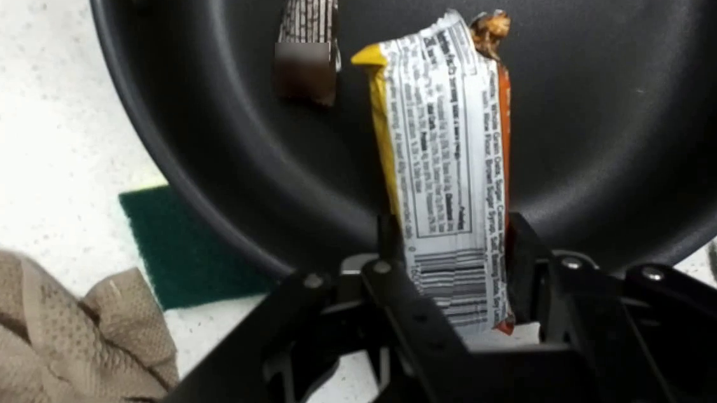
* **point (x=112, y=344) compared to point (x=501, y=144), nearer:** point (x=501, y=144)
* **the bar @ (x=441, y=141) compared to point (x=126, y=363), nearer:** bar @ (x=441, y=141)
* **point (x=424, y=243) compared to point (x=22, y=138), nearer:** point (x=424, y=243)
